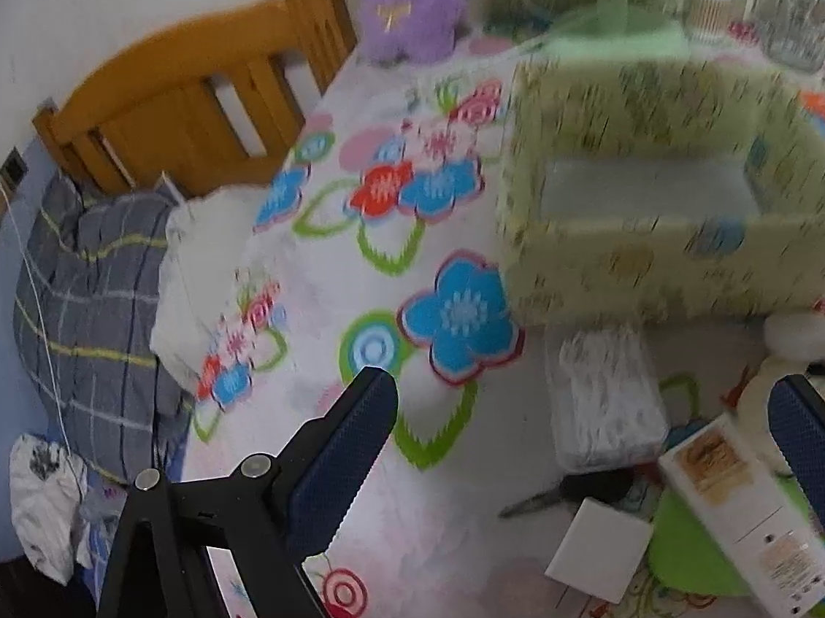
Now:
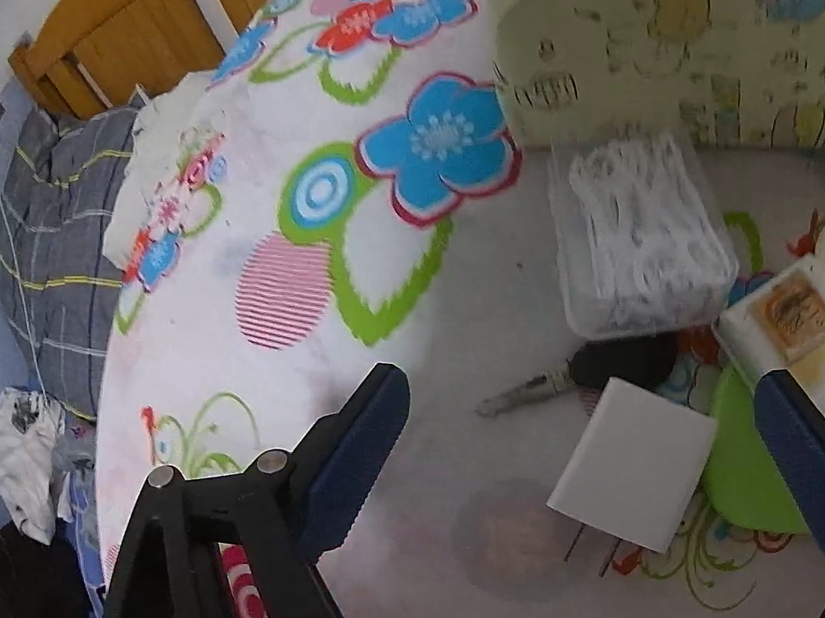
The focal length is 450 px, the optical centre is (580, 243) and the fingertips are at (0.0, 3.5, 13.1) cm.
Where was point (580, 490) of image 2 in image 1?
[564, 565]
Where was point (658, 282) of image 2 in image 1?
[616, 439]
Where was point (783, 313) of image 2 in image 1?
[700, 457]
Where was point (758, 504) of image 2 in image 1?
[689, 575]
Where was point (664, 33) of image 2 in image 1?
[621, 272]
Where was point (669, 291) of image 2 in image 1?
[622, 445]
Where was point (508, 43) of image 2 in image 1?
[512, 280]
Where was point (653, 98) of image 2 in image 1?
[619, 300]
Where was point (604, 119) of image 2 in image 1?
[584, 312]
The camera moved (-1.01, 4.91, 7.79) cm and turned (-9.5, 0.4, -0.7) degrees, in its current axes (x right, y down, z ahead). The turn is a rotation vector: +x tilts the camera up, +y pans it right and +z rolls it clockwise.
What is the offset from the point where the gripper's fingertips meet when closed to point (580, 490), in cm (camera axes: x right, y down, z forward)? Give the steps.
Same point in image 1: (564, 565)
Lens distortion: too large to triangulate
Estimated depth ≈ 11.7 cm
Right of the camera ≈ 0.0 cm
Down from the camera ≈ 7.2 cm
From the fingertips = (right, down, depth) − fingertips = (0.0, 7.2, 11.7) − (0.0, 3.5, 13.1) = (0.0, 3.7, -1.4) cm
Would closing now pinch that exact spot? no
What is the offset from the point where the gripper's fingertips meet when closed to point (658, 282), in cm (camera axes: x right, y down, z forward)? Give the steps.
Same point in image 1: (616, 439)
Lens distortion: too large to triangulate
Estimated depth ≈ 14.2 cm
Right of the camera = (x − centre x) × depth ÷ focal length = (658 − 580) × 14.2 ÷ 450 = 2.5 cm
Down from the camera = (y − centre y) × depth ÷ focal length = (282 − 243) × 14.2 ÷ 450 = 1.2 cm
From the fingertips = (right, down, depth) − fingertips = (2.5, 1.2, 14.2) − (0.0, 3.5, 13.1) = (2.5, -2.3, 1.1) cm
Would closing now pinch that exact spot? no
